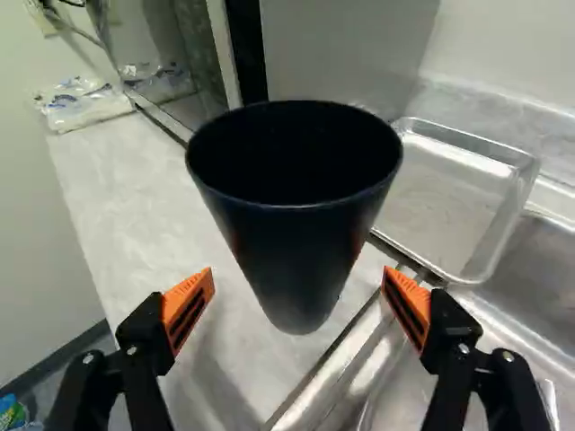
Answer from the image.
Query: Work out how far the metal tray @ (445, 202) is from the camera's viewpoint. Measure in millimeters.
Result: approximately 298 mm
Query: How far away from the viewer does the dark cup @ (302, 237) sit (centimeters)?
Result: approximately 7.2 cm
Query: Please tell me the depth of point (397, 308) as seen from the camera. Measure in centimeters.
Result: approximately 15.4 cm
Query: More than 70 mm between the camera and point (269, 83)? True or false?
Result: true
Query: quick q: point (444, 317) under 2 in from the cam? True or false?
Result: false
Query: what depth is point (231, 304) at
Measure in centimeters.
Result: approximately 21.0 cm
